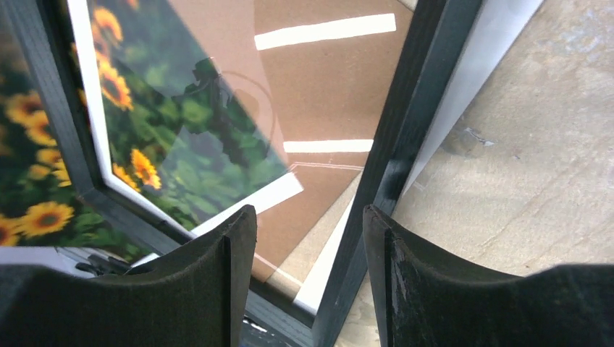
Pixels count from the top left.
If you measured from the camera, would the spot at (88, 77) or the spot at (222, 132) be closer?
spot at (222, 132)
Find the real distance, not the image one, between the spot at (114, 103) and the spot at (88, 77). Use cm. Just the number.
3.5
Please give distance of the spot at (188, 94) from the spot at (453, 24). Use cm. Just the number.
18.6
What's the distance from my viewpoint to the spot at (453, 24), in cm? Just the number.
11.6
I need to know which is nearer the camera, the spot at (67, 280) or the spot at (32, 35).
spot at (67, 280)
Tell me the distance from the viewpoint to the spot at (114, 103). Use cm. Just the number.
28.8
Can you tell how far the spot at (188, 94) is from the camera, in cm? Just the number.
23.3
